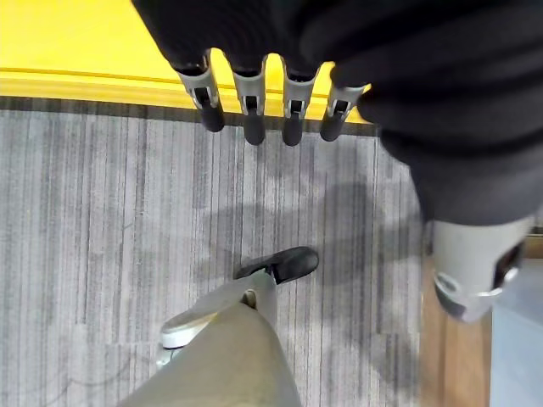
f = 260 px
**Is pixel <204, 116> in front of pixel <375, 267>, as seen from the camera? Return JSON.**
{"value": true}

**So how far away from us is pixel <212, 348> in this picture? In mm, please. Roughly is fine. Return JSON.**
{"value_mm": 145}

**Range to pixel <151, 165>? In mm, please. Roughly is fine. Return JSON.**
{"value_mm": 583}

**I want to know how far pixel <305, 393> is from the camera. In mm, please. Roughly is fine. Return JSON.**
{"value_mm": 593}

**Find the distance between pixel <428, 267> and the camera. In mm, please. Roughly is fine. Return JSON.**
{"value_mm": 614}

**Is pixel <240, 174> less than 430 millimeters out from the lens? Return JSON.**
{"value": false}

